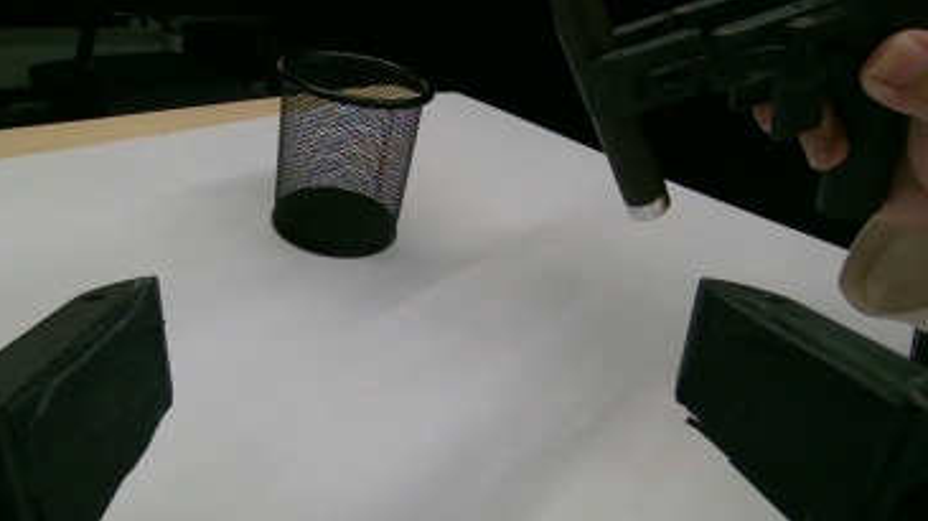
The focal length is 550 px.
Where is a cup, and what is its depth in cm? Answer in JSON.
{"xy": [354, 97], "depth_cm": 28.1}
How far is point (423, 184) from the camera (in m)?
0.45
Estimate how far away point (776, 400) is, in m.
0.08
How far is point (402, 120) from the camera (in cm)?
30.0
